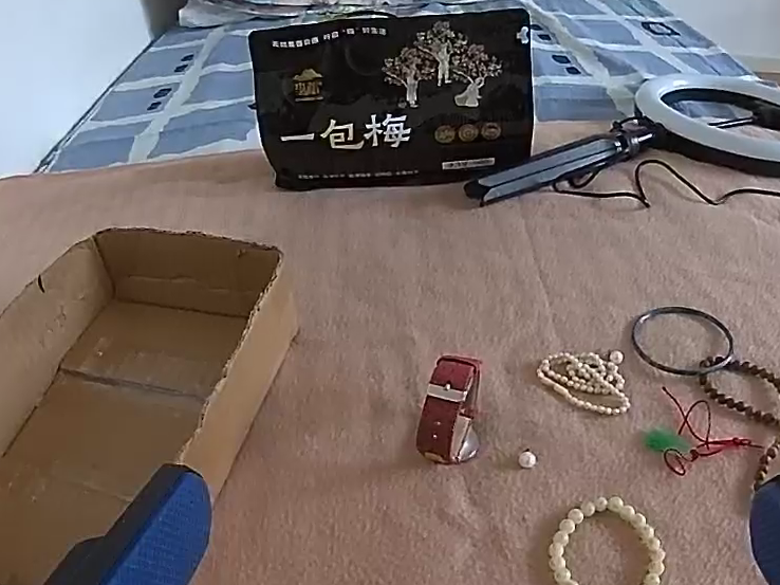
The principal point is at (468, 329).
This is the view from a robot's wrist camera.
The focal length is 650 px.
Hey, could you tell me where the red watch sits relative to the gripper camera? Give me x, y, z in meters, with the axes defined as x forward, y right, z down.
0.316, -0.012, 0.060
